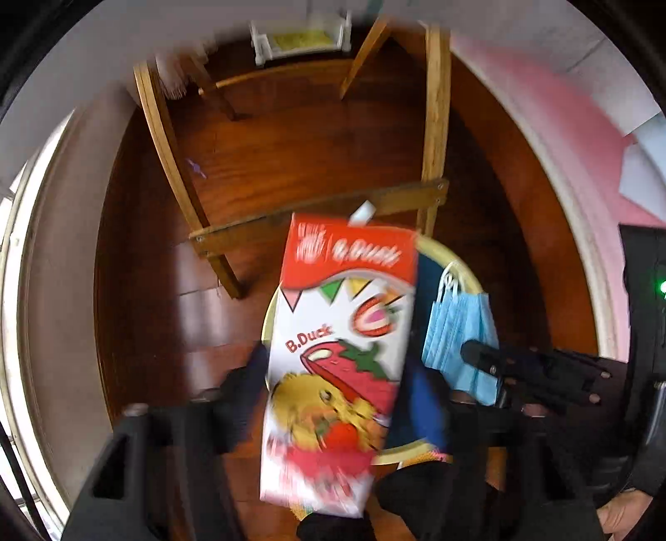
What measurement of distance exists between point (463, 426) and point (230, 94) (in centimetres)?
90.0

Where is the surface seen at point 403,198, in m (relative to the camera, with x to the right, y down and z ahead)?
(0.109, -0.126, 0.364)

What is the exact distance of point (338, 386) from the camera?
101mm

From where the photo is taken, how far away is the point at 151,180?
0.523 meters

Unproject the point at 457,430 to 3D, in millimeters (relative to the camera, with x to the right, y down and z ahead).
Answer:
(41, 49, 67)

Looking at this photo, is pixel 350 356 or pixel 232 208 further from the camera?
pixel 232 208

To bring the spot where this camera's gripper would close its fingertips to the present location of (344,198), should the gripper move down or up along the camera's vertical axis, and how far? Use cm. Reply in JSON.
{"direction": "up", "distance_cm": 15.1}

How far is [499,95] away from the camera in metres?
0.285

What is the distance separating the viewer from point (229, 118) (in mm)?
560

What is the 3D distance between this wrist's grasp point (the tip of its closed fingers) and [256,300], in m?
0.372

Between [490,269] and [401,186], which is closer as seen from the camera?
[401,186]

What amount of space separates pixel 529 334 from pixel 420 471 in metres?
0.386

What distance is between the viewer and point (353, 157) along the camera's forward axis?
55.2cm

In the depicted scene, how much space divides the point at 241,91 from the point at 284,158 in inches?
13.92

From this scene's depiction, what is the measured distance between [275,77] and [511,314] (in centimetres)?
76.5

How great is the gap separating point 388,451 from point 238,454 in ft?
1.206

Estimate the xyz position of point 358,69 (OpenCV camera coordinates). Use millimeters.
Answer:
(61, -486, 436)

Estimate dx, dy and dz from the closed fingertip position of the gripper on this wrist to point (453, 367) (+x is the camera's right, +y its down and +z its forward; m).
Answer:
(0.095, 0.032, 0.046)

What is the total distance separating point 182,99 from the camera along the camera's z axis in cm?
58.9

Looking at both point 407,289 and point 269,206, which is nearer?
point 407,289

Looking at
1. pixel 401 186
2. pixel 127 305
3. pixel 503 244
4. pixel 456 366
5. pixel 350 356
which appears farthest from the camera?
pixel 503 244

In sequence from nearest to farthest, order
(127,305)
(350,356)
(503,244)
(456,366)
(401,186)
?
(350,356), (456,366), (401,186), (127,305), (503,244)

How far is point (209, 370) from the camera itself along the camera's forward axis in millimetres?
440

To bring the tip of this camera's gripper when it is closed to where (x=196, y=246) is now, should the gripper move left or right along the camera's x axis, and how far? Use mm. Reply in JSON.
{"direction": "left", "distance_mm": 194}

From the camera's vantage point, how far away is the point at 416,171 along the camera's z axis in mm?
554

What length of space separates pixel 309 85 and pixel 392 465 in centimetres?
100.9

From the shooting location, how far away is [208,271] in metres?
0.483
